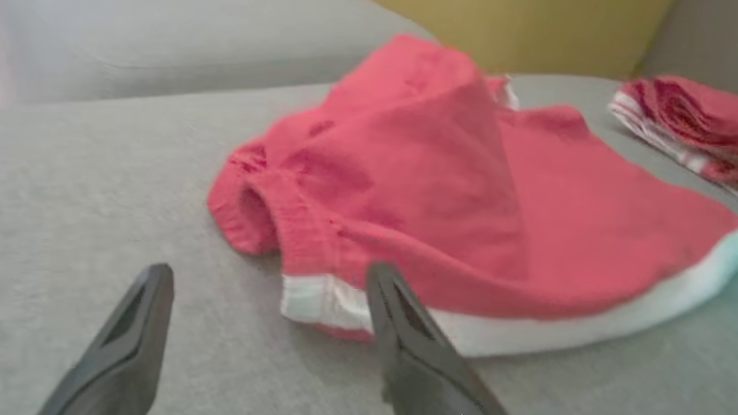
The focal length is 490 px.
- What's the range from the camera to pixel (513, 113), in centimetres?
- 35.8 centimetres
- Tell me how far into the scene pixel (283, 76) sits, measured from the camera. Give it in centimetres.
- 58.1 centimetres
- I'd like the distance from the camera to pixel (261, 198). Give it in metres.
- 0.186 metres
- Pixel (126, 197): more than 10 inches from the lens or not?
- no
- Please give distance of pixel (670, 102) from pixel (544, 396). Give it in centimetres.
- 30.4 centimetres
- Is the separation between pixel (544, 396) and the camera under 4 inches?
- no
